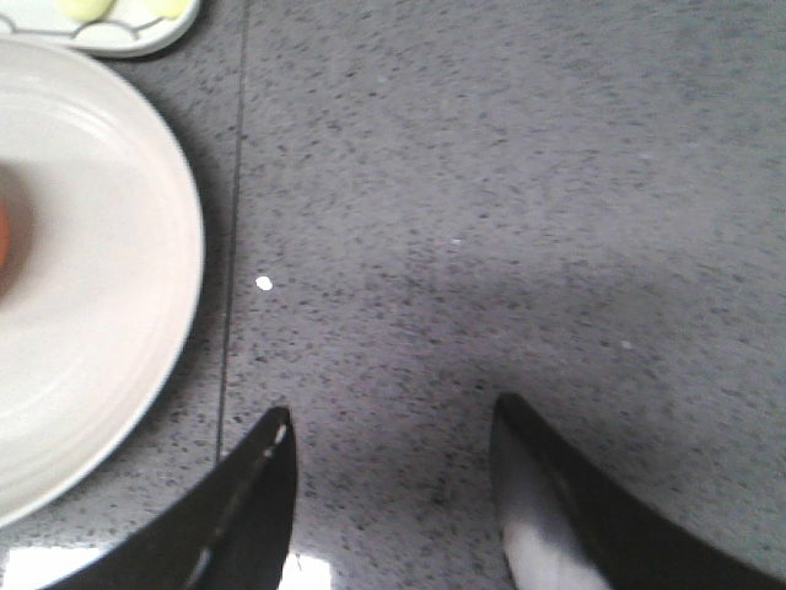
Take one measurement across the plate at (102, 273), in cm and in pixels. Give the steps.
Real size ≈ 15.2 cm
Edge pixels: (101, 65), (101, 460)
Apparent size = 460 - 65 = 395 px
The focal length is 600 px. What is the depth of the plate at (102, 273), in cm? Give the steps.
Depth = focal length × real size / apparent size = 600 × 15.2 / 395 = 23.1 cm
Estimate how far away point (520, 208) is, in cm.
26.8
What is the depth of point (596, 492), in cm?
8.0
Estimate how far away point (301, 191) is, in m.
0.27
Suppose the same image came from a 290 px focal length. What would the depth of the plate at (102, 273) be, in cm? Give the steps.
Depth = focal length × real size / apparent size = 290 × 15.2 / 395 = 11.2 cm
